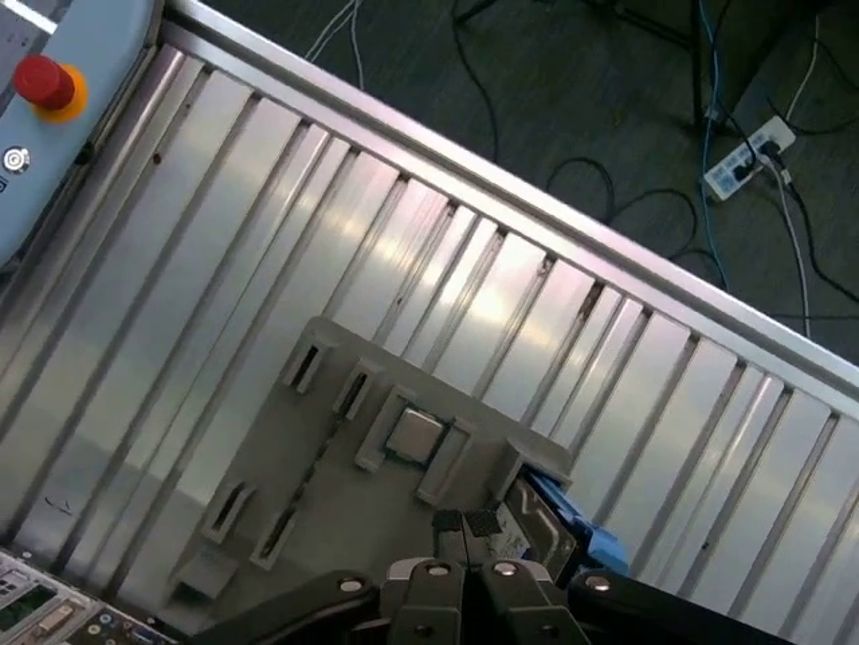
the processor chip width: 3.1 centimeters.
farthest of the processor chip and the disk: The processor chip.
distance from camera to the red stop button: 31.4 centimeters.
